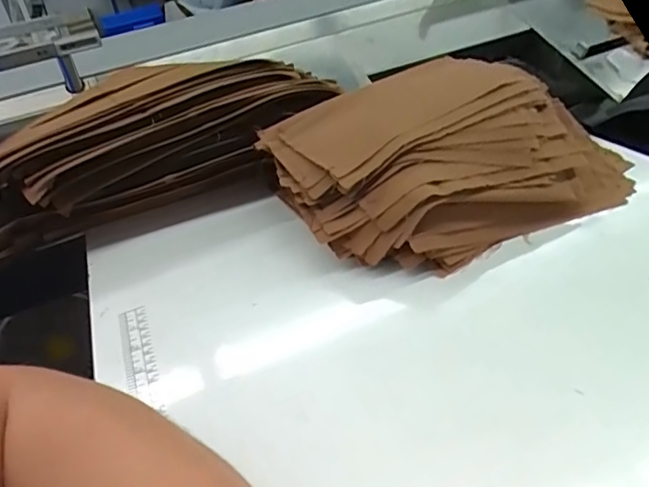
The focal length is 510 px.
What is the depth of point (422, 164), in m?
0.413
